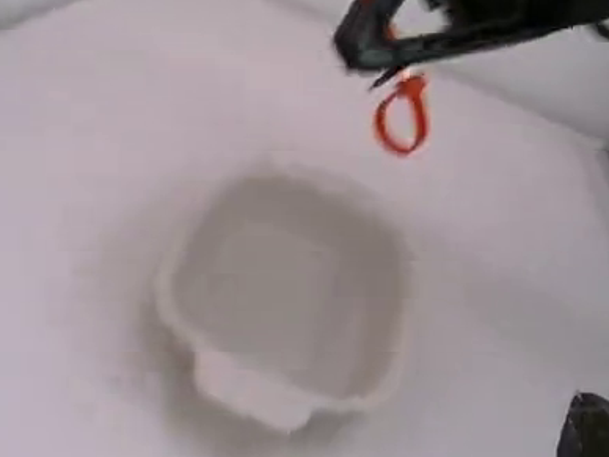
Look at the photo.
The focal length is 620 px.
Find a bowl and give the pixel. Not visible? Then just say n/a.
284,294

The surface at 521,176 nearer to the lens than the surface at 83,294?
No

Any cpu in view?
No

